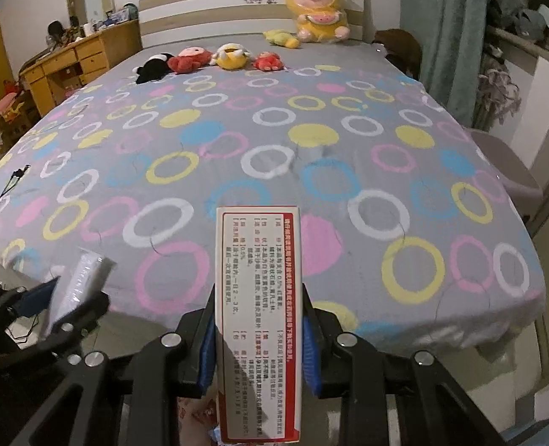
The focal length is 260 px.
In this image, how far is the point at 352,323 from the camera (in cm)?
28.5

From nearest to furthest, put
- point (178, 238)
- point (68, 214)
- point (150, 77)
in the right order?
point (178, 238), point (68, 214), point (150, 77)

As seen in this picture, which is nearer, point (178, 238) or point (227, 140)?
point (178, 238)

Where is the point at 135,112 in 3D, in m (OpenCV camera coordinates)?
(-0.442, -0.360, 0.699)

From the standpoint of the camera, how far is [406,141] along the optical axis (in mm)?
546

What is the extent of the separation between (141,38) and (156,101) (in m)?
1.655

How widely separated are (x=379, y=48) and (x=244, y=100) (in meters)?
1.271

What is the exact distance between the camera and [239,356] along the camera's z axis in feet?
0.287

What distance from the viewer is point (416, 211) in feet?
1.296

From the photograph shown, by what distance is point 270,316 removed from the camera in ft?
0.304

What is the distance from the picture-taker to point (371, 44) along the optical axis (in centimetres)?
142.4

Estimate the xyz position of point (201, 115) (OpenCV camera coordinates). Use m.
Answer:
(-0.193, -0.290, 0.638)

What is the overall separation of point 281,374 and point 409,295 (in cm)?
27.6

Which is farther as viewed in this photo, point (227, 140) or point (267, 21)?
point (267, 21)

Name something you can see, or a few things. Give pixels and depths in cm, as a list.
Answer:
- wrapper (85,279): 14.5 cm

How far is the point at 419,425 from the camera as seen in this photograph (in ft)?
0.145

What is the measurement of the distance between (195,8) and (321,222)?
211.8 cm

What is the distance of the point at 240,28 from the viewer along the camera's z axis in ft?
5.225
